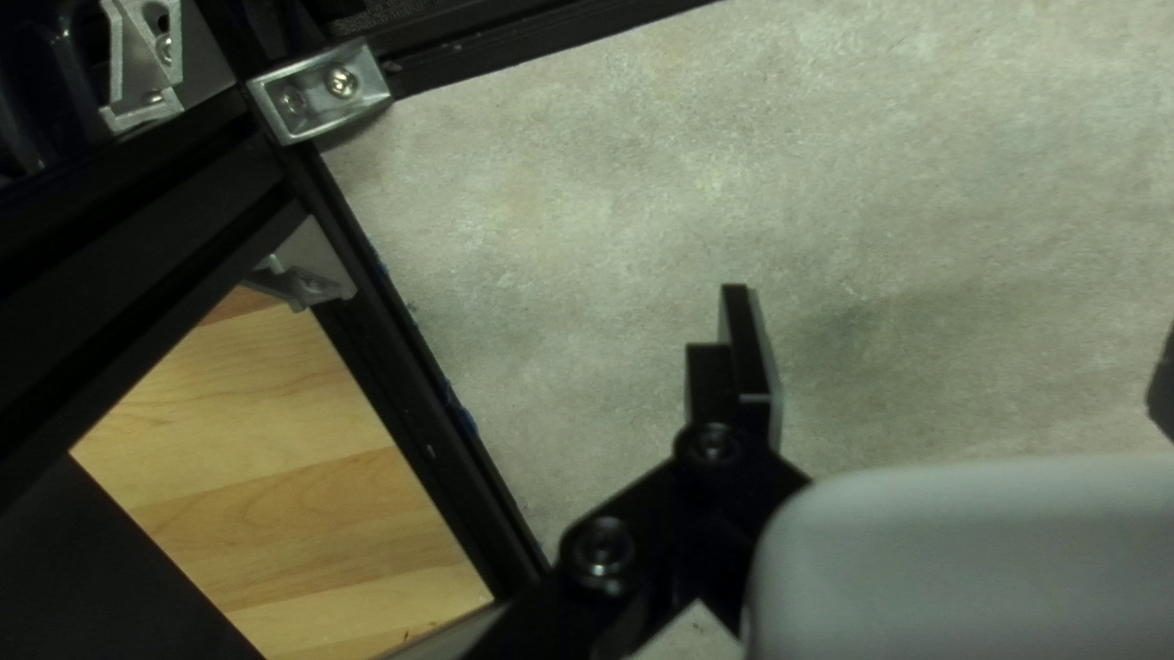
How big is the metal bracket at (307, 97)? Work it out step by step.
True size: about 3.4 cm
Edges: (264, 114), (380, 70)
Size in pixels = sqrt((380 - 264)^2 + (114 - 70)^2) = 124 px
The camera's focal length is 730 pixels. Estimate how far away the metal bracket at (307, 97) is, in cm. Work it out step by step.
Depth = focal length * true size / size in pixels = 730 * 3.4 / 124 = 20.0 cm
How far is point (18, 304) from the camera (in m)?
0.127
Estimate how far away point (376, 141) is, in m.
0.228
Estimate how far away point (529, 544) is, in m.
0.312
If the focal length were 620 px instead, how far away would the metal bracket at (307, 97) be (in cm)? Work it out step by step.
Depth = focal length * true size / size in pixels = 620 * 3.4 / 124 = 17.0 cm
